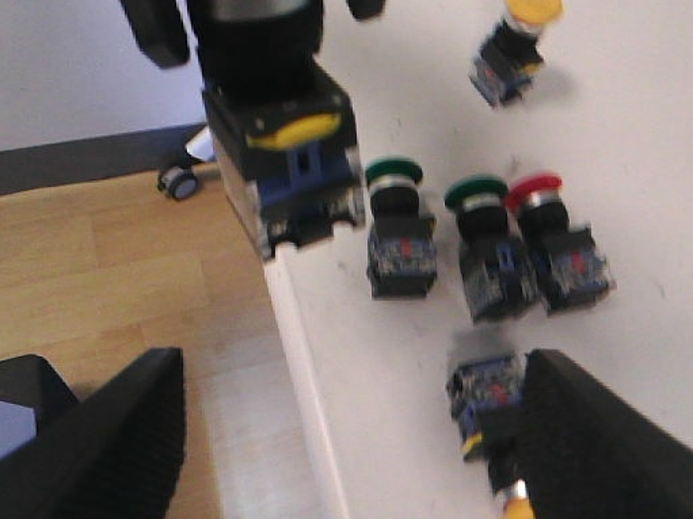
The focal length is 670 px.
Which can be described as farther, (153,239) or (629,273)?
(153,239)

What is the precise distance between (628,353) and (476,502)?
0.437 feet

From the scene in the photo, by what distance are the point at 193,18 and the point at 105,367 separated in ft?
3.460

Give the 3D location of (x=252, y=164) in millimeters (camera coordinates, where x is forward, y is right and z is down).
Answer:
(176, -25, -25)

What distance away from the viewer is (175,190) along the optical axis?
1293 millimetres

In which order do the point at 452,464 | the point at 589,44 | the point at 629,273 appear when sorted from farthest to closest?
the point at 589,44, the point at 629,273, the point at 452,464

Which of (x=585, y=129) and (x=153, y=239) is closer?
(x=585, y=129)

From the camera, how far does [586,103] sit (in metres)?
0.498

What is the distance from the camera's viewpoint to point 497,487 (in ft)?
1.081

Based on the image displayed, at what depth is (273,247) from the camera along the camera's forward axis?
0.198m

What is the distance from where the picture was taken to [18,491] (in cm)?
7.3

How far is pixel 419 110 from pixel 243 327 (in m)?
0.795

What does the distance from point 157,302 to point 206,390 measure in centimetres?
18.5

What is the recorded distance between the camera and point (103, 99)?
1.137 meters

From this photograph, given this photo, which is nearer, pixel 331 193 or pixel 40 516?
pixel 40 516

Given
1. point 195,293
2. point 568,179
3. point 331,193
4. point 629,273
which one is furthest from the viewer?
point 195,293

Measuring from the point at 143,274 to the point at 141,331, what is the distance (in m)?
0.111

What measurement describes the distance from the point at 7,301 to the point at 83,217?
200mm

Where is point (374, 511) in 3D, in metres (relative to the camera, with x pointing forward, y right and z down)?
(0.338, 0.014, 0.125)

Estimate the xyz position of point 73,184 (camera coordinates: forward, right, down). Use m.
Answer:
(1.298, -0.526, -0.144)

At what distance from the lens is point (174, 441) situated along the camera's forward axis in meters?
0.110

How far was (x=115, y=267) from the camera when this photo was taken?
3.996ft

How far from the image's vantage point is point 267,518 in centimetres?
106.0
